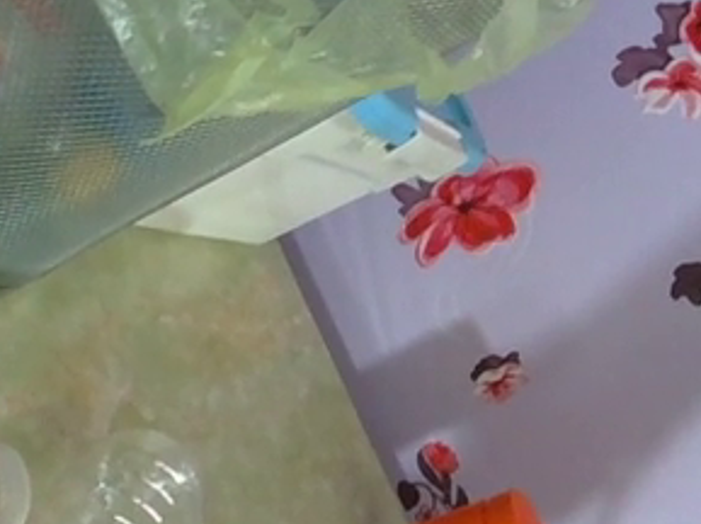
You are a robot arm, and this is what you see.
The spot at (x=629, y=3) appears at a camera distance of 29.4 inches.
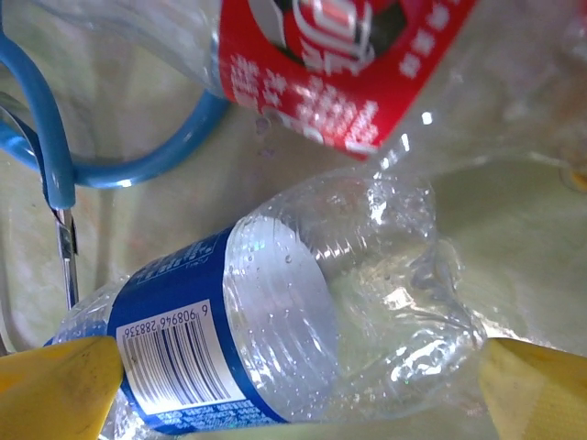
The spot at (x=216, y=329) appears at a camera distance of 3.1 inches.
